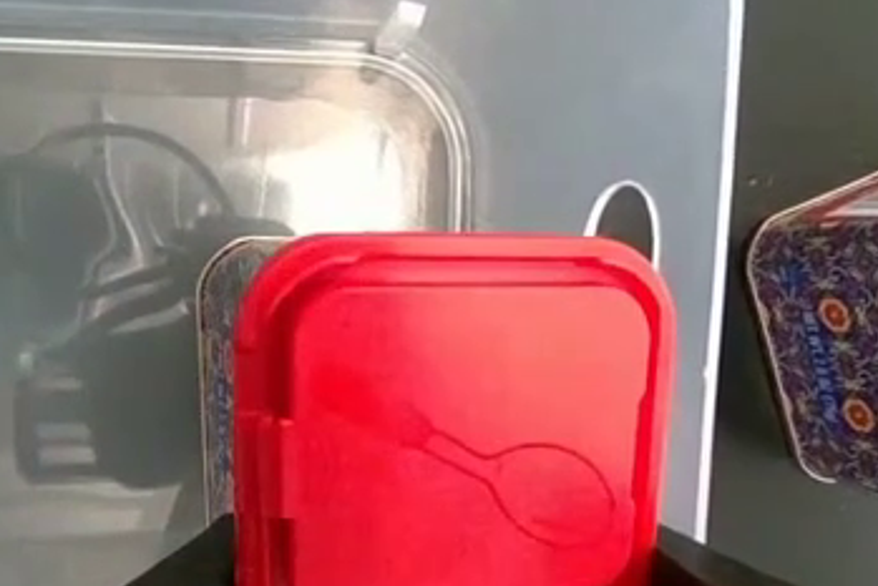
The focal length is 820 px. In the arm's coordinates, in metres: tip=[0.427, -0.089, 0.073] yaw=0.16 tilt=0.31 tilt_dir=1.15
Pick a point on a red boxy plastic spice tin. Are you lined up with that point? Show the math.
Red boxy plastic spice tin: at (459, 355)
Going straight down, the gripper lands at: (436, 550)
Offset right in the image ~ -0.005 m (measured in the arm's xy plane; from this camera angle, the point appears right of the landing spot)
Offset up in the image ~ 0.027 m
Image right, in the arm's axes = (cos(yaw), sin(yaw)) = (cos(0.16), sin(0.16)) = (0.987, 0.159)
Image up, in the arm's axes = (-sin(yaw), cos(yaw)) = (-0.159, 0.987)
Move = offset right * image right + offset up * image up = -0.005 * (0.987, 0.159) + 0.027 * (-0.159, 0.987) = (-0.009, 0.026) m
Target = tip + move = (0.427, -0.089) + (-0.009, 0.026) = (0.418, -0.063) m
Distance to move = sqrt((-0.009)**2 + 0.026**2) = 0.028 m
Lined up (within 0.02 m)? 0.028 >= 0.02, so no
